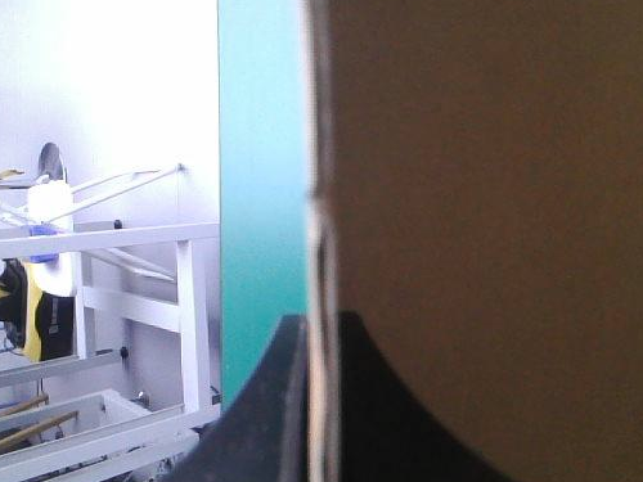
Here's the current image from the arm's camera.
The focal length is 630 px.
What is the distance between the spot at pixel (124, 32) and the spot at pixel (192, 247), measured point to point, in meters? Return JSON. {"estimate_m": 1.09}
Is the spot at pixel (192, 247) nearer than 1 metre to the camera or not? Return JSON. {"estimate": false}
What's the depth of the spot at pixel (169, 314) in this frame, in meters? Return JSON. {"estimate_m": 2.12}
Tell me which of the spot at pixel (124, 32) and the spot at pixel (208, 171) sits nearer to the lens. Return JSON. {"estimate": "spot at pixel (208, 171)"}
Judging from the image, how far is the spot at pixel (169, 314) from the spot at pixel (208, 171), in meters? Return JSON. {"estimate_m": 0.49}
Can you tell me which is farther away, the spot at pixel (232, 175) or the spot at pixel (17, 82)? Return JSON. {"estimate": "spot at pixel (17, 82)"}
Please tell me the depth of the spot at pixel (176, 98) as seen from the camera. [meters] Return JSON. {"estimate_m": 2.25}
